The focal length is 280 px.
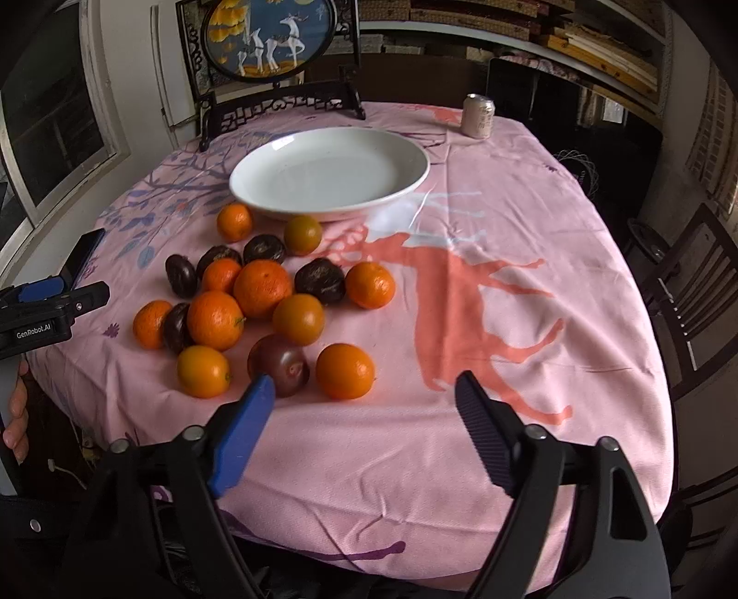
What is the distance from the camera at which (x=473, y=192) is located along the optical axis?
1.080ft

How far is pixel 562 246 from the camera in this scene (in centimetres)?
26.2

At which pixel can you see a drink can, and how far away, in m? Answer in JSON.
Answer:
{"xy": [478, 116], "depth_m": 0.440}

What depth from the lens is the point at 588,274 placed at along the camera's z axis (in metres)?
0.23

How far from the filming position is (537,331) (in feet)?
0.65

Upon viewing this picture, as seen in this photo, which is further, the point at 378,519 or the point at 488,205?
the point at 488,205

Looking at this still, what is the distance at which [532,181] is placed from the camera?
35.4 cm

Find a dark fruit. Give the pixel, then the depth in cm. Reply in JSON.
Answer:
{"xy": [278, 363], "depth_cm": 16.0}

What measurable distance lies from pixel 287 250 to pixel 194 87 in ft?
1.90

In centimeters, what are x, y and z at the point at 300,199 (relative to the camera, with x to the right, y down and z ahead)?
(-7.6, -12.1, 31.7)

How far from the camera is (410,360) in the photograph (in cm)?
19.4

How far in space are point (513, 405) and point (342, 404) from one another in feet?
0.37

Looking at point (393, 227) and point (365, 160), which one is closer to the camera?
point (393, 227)

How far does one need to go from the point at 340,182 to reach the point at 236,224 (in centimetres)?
14.7

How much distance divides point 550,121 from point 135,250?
9.121ft

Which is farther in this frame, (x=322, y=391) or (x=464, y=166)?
(x=464, y=166)

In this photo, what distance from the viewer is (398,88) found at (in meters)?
1.00

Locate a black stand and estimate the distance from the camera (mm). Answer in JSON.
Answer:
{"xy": [276, 104], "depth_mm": 540}

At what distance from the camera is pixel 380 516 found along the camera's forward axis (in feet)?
0.41

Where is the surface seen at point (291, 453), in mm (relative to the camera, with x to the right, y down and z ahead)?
(-43, 90, 146)

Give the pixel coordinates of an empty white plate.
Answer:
(401, 184)
